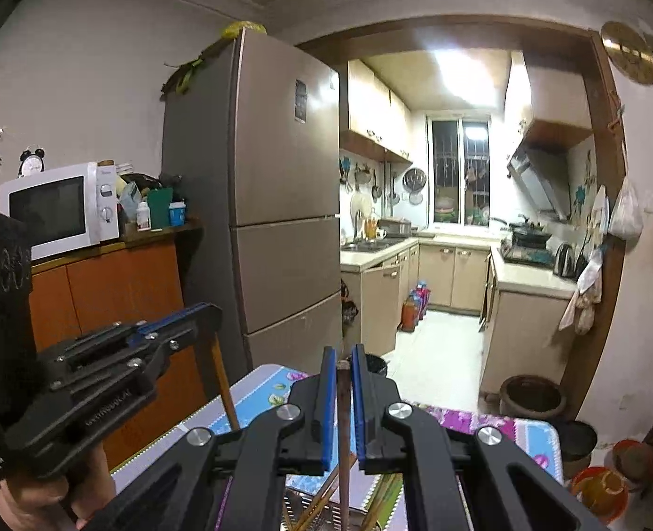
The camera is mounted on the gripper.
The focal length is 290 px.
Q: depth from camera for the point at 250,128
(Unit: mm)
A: roughly 812 mm
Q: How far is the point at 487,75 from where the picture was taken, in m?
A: roughly 1.765 m
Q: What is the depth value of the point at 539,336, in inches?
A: roughly 47.7 in
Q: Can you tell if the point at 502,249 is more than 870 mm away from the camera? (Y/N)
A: Y
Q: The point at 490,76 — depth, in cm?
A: roughly 175.3 cm
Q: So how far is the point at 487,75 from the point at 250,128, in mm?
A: roughly 2193 mm
